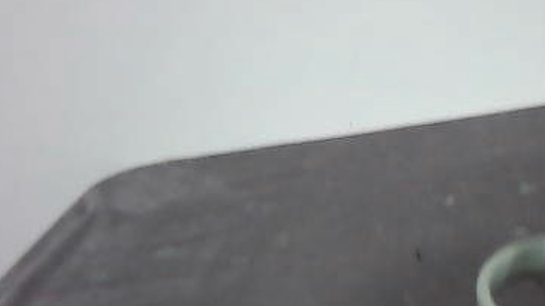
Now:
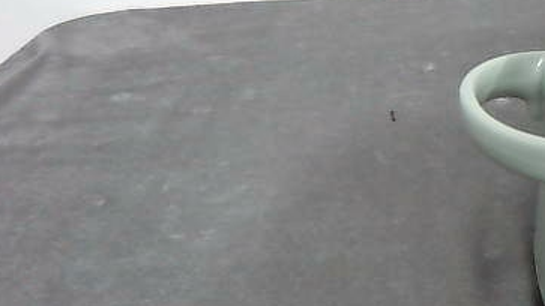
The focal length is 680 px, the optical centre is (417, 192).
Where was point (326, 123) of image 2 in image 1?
[357, 267]
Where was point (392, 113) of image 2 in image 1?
[417, 252]
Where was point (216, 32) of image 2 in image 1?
[250, 177]
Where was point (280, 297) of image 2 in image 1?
out of view
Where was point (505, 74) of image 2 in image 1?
[516, 261]
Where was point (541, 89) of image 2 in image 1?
out of view
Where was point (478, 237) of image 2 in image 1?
out of view
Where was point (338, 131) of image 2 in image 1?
[368, 275]
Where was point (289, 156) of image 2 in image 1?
[324, 305]
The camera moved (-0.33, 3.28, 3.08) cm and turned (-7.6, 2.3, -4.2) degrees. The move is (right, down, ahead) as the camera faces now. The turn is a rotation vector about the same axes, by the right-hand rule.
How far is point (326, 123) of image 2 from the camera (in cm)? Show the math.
Match in image 1: (357, 267)
Lens distortion: small
Corrected for the turn = (357, 267) rotated by (7.6, -2.3, 4.2) degrees = (328, 171)
Parallax in y = 171 - 123 = 48 px
Pixels from centre = 171 - 192 = -21 px
Depth = (focal length * move down - pixels from centre * move ahead) / parallax = (680 * 3.28 - (-21) * 3.08) / 48 = (2230.4 - (-64.68)) / 48 = 2295.08 / 48 = 47.8 cm
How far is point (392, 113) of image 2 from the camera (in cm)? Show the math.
Match in image 1: (417, 252)
Lens distortion: small
Corrected for the turn = (417, 252) rotated by (7.6, -2.3, 4.2) degrees = (389, 161)
Parallax in y = 161 - 113 = 48 px
Pixels from centre = 161 - 192 = -31 px
Depth = (focal length * move down - pixels from centre * move ahead) / parallax = (680 * 3.28 - (-31) * 3.08) / 48 = (2230.4 - (-95.48)) / 48 = 2325.88 / 48 = 48.5 cm
